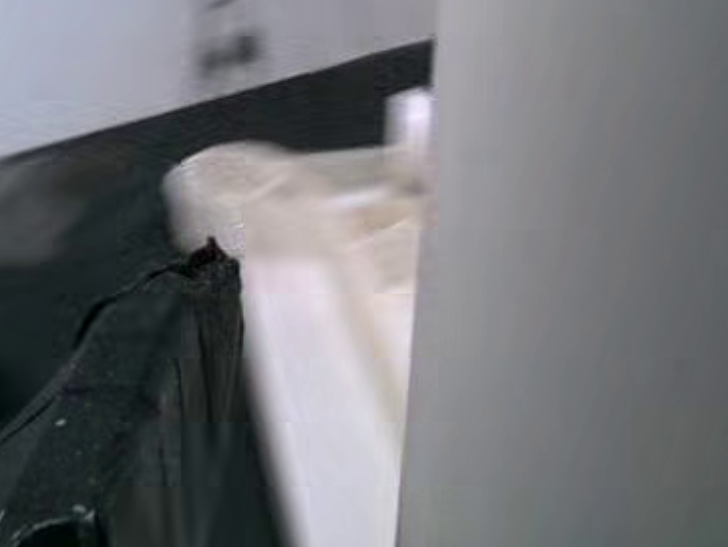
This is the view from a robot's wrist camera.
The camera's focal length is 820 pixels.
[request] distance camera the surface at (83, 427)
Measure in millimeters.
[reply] Roughly 69 mm.
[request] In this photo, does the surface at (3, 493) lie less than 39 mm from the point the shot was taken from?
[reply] no
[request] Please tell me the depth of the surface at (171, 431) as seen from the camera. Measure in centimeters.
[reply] Approximately 7.4 cm.
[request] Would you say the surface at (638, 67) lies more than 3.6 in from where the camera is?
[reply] no
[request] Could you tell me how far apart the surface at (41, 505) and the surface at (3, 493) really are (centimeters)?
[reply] ~0.4 cm
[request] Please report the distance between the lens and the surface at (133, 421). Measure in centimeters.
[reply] 7.0 cm from the camera.
